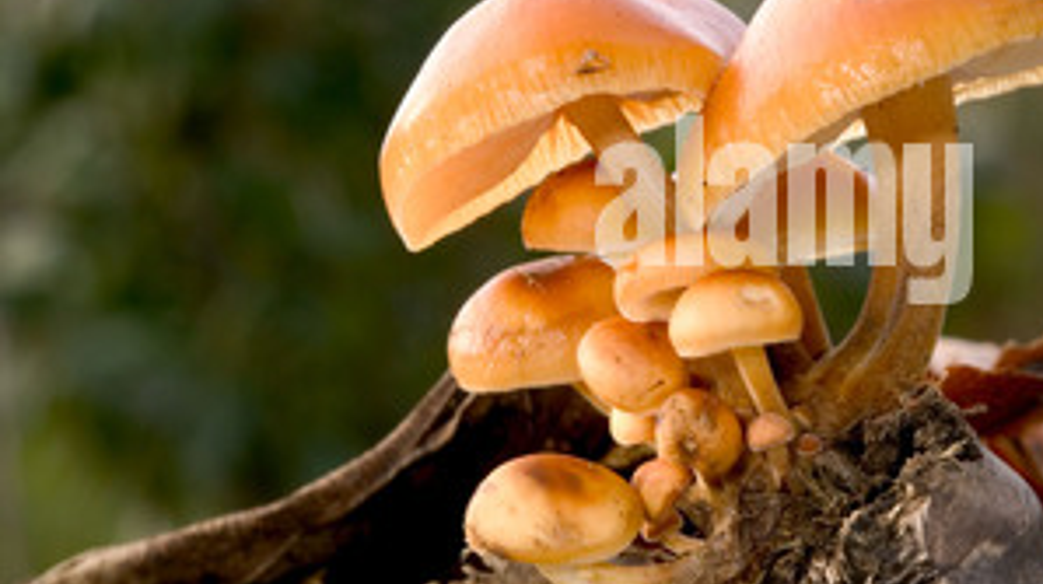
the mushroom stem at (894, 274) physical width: 0.3 in
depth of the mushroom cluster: 8.3 in
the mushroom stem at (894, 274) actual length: 1.3 in
